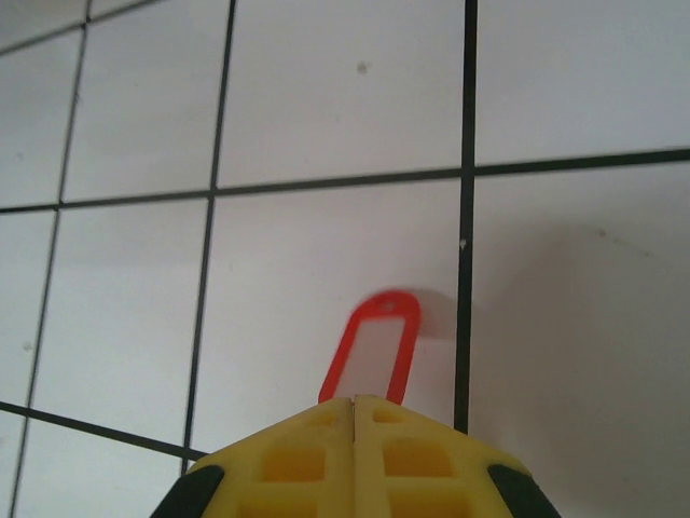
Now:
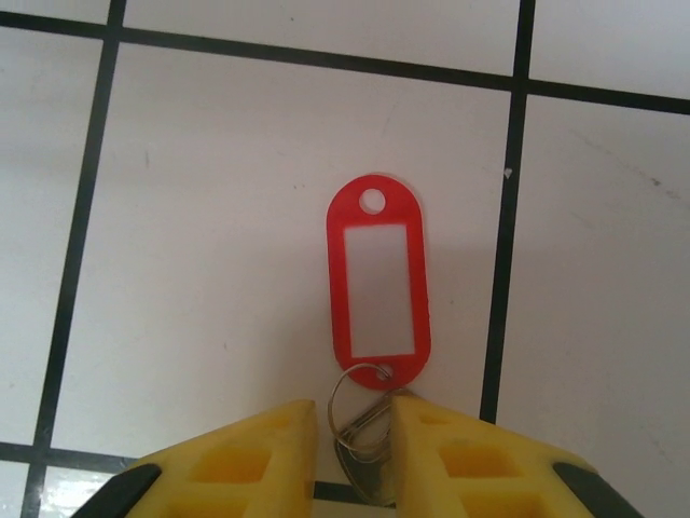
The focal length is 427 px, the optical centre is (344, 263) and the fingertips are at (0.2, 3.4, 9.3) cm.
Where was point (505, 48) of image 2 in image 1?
[453, 147]
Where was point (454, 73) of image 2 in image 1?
[421, 174]
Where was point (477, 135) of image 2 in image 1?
[437, 218]
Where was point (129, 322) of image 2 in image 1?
[228, 370]
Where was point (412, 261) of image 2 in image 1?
[404, 340]
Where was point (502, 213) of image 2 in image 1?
[460, 279]
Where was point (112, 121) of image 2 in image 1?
[214, 247]
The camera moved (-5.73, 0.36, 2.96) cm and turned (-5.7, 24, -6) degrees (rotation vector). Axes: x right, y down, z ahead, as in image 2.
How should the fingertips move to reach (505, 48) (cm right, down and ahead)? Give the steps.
Match in image 1: (453, 147)
Lens distortion: small
Without the rotation = (453, 147) rotated by (5.7, -24, 6) degrees = (286, 106)
Shift in x = 286 - 505 = -219 px
Pixels from centre = 286 - 344 = -58 px
Depth = (focal length * move right - pixels from centre * move ahead) / shift = (427 * (-5.73) - (-58) * 2.96) / (-219) = (-2446.71 - (-171.68)) / (-219) = -2275.03 / (-219) = 10.4 cm
Right of the camera = (x - centre x) * depth / focal length = (505 - 344) * 10.4 / 427 = 3.9 cm
Down from the camera = (y - centre y) * depth / focal length = (48 - 263) * 10.4 / 427 = -5.2 cm
From the fingertips = (right, down, depth) - fingertips = (3.9, -5.2, 10.4) - (0.2, 3.4, 9.3) = (3.7, -8.6, 1.1) cm
Would the fingertips close on that exact spot? no
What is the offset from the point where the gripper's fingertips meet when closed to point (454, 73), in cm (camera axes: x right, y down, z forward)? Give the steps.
Match in image 1: (421, 174)
Lens distortion: small
Without the rotation = (421, 174) rotated by (5.7, -24, 6) degrees = (251, 126)
Shift in x = 251 - 454 = -203 px
Pixels from centre = 251 - 344 = -93 px
Depth = (focal length * move right - pixels from centre * move ahead) / shift = (427 * (-5.73) - (-93) * 2.96) / (-203) = (-2446.71 - (-275.28)) / (-203) = -2171.43 / (-203) = 10.7 cm
Right of the camera = (x - centre x) * depth / focal length = (454 - 344) * 10.7 / 427 = 2.8 cm
Down from the camera = (y - centre y) * depth / focal length = (73 - 263) * 10.7 / 427 = -4.8 cm
From the fingertips = (right, down, depth) - fingertips = (2.8, -4.8, 10.7) - (0.2, 3.4, 9.3) = (2.6, -8.2, 1.4) cm
Would the fingertips close on that exact spot? no
